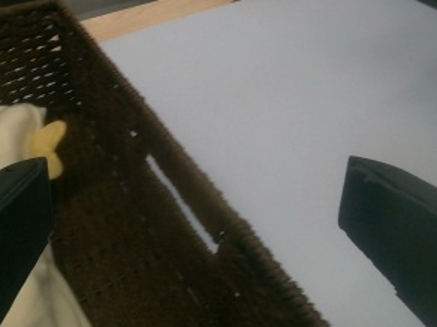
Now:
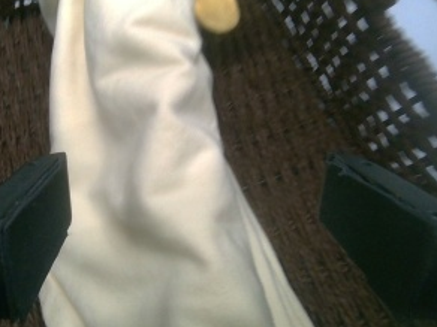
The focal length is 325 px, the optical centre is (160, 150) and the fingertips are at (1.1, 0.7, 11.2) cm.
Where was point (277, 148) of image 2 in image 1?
[108, 260]
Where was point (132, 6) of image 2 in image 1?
out of view
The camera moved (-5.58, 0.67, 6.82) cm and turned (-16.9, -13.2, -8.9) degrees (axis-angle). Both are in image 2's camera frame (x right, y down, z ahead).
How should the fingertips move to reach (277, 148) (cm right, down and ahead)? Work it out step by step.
Match in image 1: (108, 260)
Lens distortion: small
With the camera's turn undone = (108, 260) rotated by (16.9, 13.2, 8.9) degrees = (176, 156)
Disparity in x = 176 − 277 = -101 px
Pixels from centre = 176 − 160 = 16 px
Depth = (focal length × move right − pixels from centre × move ahead) ÷ disparity = (325 × (-5.58) − 16 × 6.82) ÷ (-101) = (-1813.5 − 109.12) ÷ (-101) = -1922.62 ÷ (-101) = 19.0 cm
Right of the camera = (x − centre x) × depth ÷ focal length = (277 − 160) × 19.0 ÷ 325 = 6.8 cm
Down from the camera = (y − centre y) × depth ÷ focal length = (148 − 150) × 19.0 ÷ 325 = -0.1 cm
Offset = (right, down, depth) − fingertips = (6.8, -0.1, 19.0) − (1.1, 0.7, 11.2) = (5.7, -0.8, 7.8) cm
Between the fingers? no
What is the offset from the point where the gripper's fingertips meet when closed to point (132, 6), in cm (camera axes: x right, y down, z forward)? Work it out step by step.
Match in image 1: out of view, so can't triangulate
Estimated depth ≈ 14.4 cm
Right of the camera = (x − centre x) × depth ÷ focal length = (132 − 160) × 14.4 ÷ 325 = -1.2 cm
Down from the camera = (y − centre y) × depth ÷ focal length = (6 − 150) × 14.4 ÷ 325 = -6.4 cm
Offset = (right, down, depth) − fingertips = (-1.2, -6.4, 14.4) − (1.1, 0.7, 11.2) = (-2.3, -7.1, 3.2) cm
Between the fingers? no
